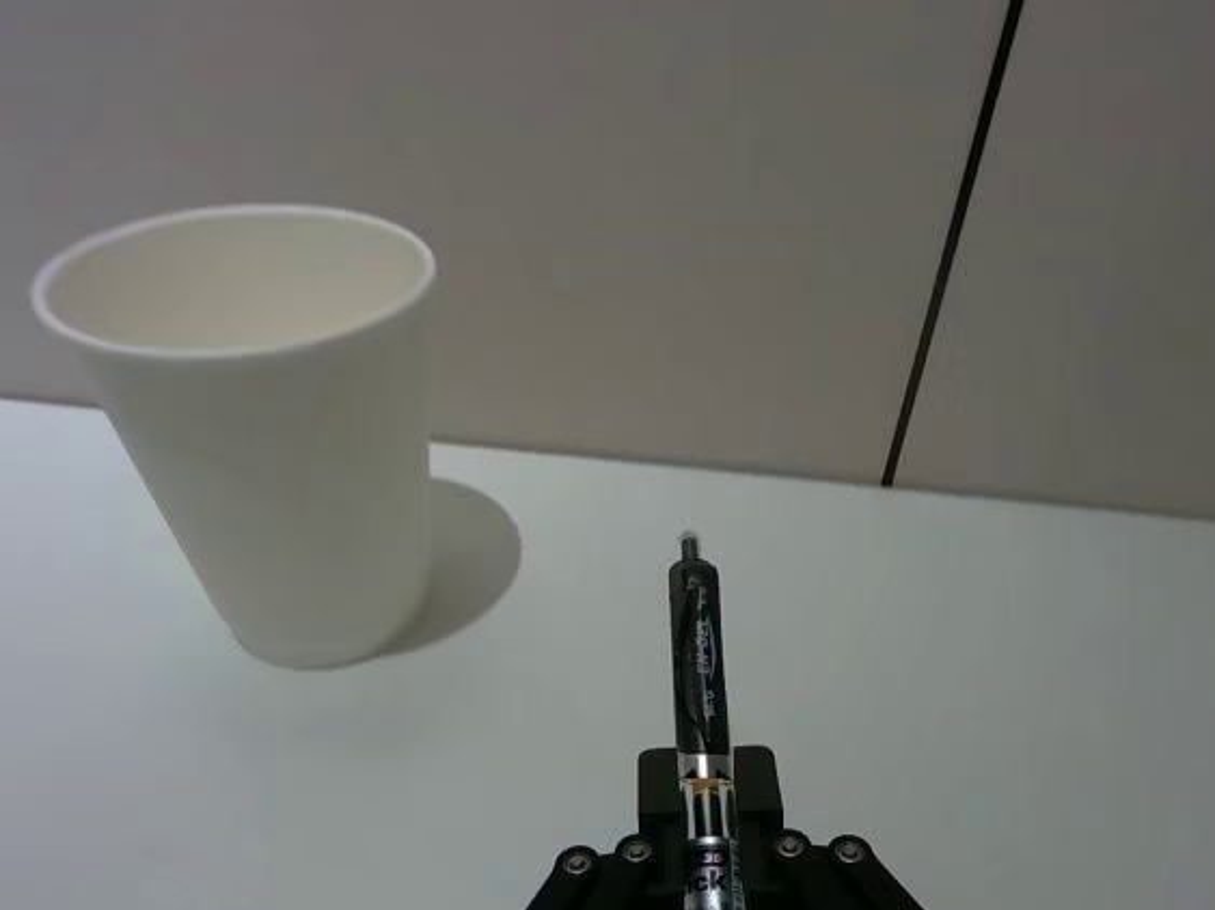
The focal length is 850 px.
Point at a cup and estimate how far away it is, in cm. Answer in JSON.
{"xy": [318, 421], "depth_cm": 20.4}
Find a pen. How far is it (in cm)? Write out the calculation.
Position in the image: (698, 641)
Opposite edges: (676, 737), (728, 734)
Size in pixels = sqrt((728 - 676)^2 + (737 - 734)^2) = 52 px
Real size: about 1.0 cm
Distance from the camera = focal length * real size / size in pixels = 850 * 1.0 / 52 = 16.3 cm
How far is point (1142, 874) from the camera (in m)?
0.231
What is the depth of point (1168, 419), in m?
0.313
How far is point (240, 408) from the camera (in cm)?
19.3
